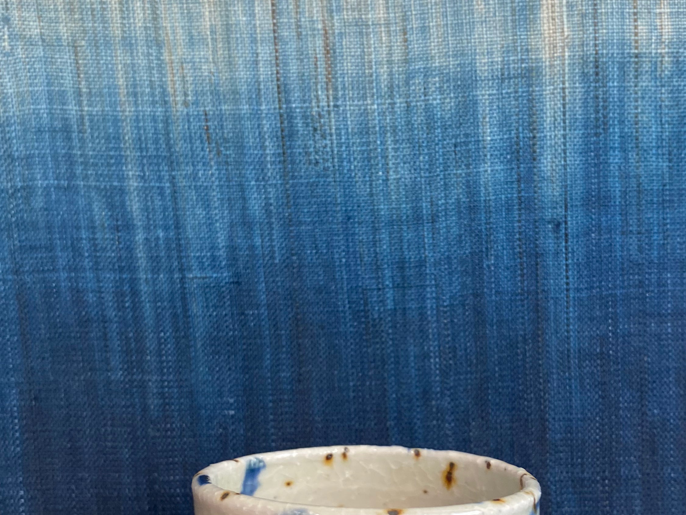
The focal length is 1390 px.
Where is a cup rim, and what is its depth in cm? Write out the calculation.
Position in the image: (371, 511)
Edge pixels: (191, 484), (538, 487)
Apparent size = sqrt((538 - 191)^2 + (487 - 484)^2) = 347 px
Physical size ≈ 8.0 cm
Distance = focal length * physical size / apparent size = 1390 * 8.0 / 347 = 32.0 cm
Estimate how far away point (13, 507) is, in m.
0.421
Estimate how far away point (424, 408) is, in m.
0.418
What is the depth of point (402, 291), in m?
0.415
